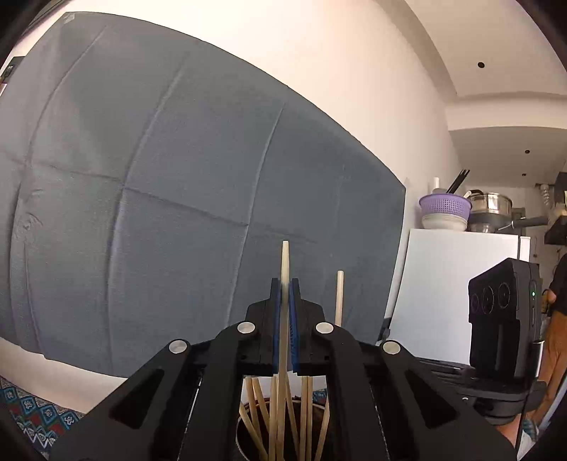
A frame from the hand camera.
[INFO] further back: the spot at pixel <117, 101> or the white fridge at <450, 291>: the white fridge at <450, 291>
[INFO] the spot at pixel <132, 316> distance to camera: 25.0 centimeters
[INFO] the spot at pixel <375, 118> z-depth: 59.1 centimeters
[INFO] camera-nearest of the spot at pixel <287, 212> and the spot at pixel <117, 179>: the spot at pixel <117, 179>
